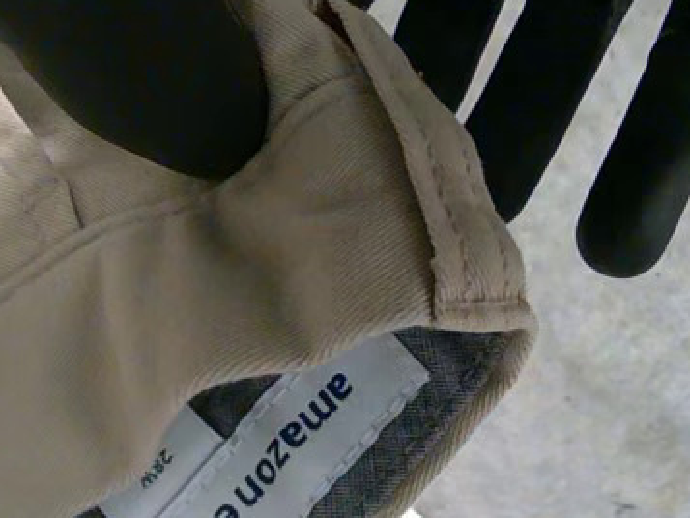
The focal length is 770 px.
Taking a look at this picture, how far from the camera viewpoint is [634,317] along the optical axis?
1.685ft

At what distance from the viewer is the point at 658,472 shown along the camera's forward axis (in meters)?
0.514

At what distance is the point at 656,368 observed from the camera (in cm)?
51.1

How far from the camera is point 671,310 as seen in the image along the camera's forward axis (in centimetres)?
50.6

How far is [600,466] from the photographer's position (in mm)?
526

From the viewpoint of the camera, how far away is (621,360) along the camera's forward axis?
518 mm

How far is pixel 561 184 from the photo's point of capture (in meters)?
0.524

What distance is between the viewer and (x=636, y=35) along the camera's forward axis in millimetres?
504

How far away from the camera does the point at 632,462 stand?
1.704 feet
